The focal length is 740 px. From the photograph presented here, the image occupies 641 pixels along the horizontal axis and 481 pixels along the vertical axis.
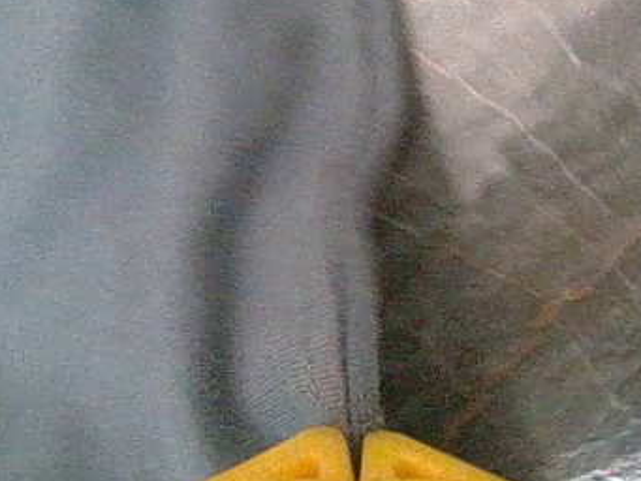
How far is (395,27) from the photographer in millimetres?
110

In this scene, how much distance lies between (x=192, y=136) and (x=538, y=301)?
0.06 meters

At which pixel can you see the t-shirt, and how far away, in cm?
(34, 126), 13.9 cm

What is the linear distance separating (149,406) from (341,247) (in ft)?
0.16

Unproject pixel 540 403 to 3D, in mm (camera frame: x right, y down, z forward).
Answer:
(34, 25, 115)

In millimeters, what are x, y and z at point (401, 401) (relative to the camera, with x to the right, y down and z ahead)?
(14, 27, 124)

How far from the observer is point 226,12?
0.12 meters

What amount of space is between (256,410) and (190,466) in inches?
0.67

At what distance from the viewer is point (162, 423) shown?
139 millimetres

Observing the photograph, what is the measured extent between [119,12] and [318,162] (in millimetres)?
44

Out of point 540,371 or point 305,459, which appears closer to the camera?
point 305,459

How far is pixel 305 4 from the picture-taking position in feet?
0.38

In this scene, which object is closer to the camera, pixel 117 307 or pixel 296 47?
pixel 296 47

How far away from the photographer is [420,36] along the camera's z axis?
10.9cm

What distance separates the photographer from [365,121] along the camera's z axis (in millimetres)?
115

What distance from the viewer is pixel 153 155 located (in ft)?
0.42

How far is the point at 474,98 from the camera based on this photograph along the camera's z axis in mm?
108

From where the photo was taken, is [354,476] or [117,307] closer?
[354,476]
